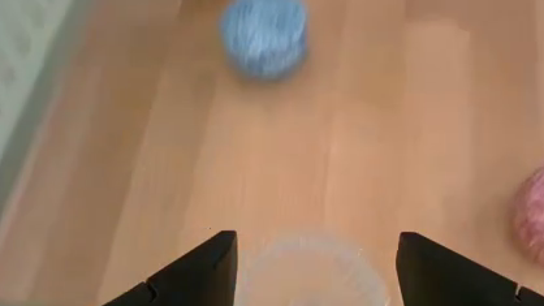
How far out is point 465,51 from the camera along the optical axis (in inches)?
12.22

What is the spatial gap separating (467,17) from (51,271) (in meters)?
0.35

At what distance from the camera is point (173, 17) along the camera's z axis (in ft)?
1.19

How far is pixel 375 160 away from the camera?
283mm

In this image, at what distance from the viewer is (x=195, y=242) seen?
0.899ft

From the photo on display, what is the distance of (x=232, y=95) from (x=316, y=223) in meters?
0.12

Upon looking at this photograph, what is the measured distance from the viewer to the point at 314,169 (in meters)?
0.29

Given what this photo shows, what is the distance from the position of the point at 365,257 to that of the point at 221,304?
0.610 feet

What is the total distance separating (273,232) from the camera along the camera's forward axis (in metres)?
0.27

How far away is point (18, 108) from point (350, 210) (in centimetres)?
27.3

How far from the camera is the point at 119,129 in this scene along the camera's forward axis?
0.32 m

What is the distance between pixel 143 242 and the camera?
0.28 metres

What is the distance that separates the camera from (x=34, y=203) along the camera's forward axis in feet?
0.99

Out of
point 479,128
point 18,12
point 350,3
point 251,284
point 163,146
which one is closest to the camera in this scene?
point 251,284

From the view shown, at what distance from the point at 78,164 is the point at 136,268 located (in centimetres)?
9.5

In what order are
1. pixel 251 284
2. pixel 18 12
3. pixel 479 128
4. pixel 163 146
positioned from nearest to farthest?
pixel 251 284 → pixel 479 128 → pixel 163 146 → pixel 18 12

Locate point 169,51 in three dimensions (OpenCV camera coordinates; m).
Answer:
(-0.083, -0.082, 0.346)

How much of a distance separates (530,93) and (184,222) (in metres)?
0.25

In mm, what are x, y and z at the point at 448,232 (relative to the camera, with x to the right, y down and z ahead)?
(109, 49, 256)

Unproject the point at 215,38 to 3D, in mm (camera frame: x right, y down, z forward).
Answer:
(-46, -92, 346)

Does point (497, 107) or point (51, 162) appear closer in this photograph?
point (497, 107)

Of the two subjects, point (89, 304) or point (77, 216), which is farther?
point (77, 216)
